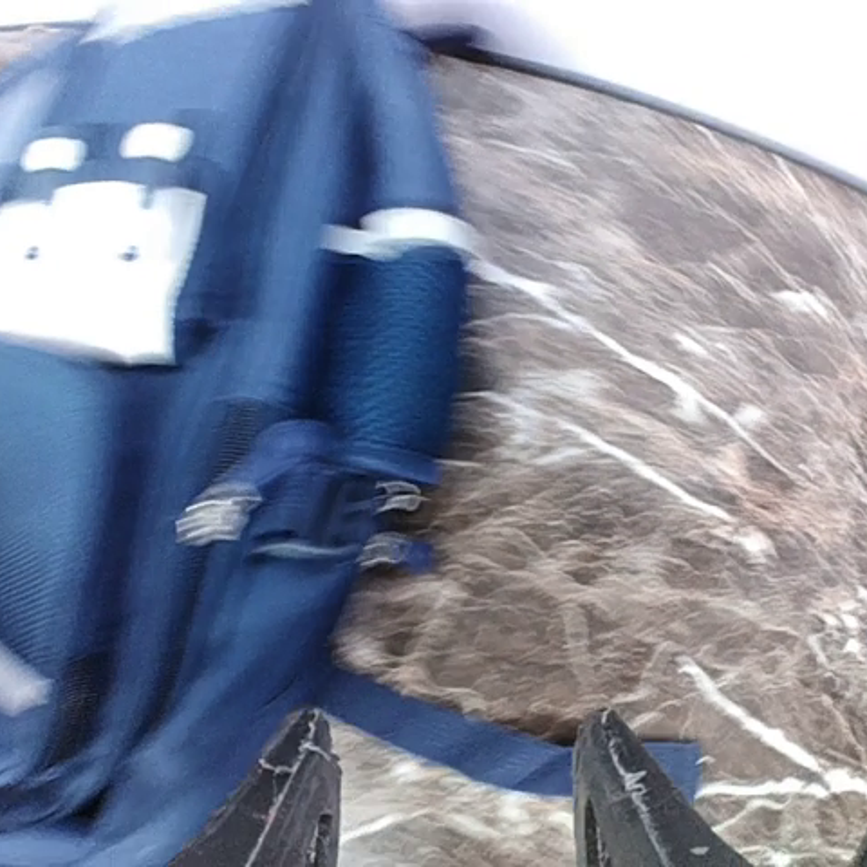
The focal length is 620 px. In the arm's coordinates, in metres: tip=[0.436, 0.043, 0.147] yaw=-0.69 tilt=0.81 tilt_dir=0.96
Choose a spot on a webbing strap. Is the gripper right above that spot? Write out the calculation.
Webbing strap: pixel (436, 723)
Where the gripper would land: (487, 698)
Error right in the image: about -0.020 m
Error up in the image: about -0.010 m
Image right, in the arm's axes = (cos(yaw), sin(yaw)) = (cos(-0.69), sin(-0.69)) = (0.771, -0.637)
Image up, in the arm's axes = (-sin(yaw), cos(yaw)) = (0.637, 0.771)
Move = error right * image right + error up * image up = -0.020 * (0.771, -0.637) + (-0.010) * (0.637, 0.771) = (-0.022, 0.005) m
New position = tip + move = (0.436, 0.043) + (-0.022, 0.005) = (0.414, 0.048) m
Length of the move = sqrt((-0.022)^2 + 0.005^2) = 0.023 m
Lined up (within 0.02 m)? 0.023 >= 0.02, so no
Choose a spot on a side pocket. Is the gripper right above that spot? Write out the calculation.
Side pocket: pixel (391, 351)
Where the gripper would land: (487, 698)
Error right in the image: about -0.026 m
Error up in the image: about 0.108 m
Image right, in the arm's axes = (cos(yaw), sin(yaw)) = (cos(-0.69), sin(-0.69)) = (0.771, -0.637)
Image up, in the arm's axes = (-sin(yaw), cos(yaw)) = (0.637, 0.771)
Move = error right * image right + error up * image up = -0.026 * (0.771, -0.637) + 0.108 * (0.637, 0.771) = (0.049, 0.100) m
New position = tip + move = (0.436, 0.043) + (0.049, 0.100) = (0.485, 0.143) m
Length of the move = sqrt(0.049^2 + 0.100^2) = 0.111 m
Lined up (within 0.02 m)? 0.111 >= 0.02, so no
